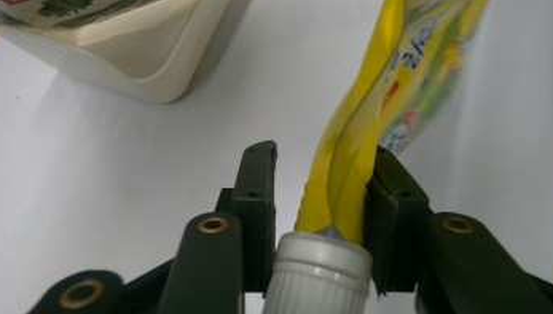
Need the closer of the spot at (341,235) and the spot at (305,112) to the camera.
the spot at (341,235)
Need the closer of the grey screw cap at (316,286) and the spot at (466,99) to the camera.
the grey screw cap at (316,286)
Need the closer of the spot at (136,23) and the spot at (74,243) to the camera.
the spot at (74,243)
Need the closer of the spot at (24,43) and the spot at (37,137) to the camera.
the spot at (24,43)
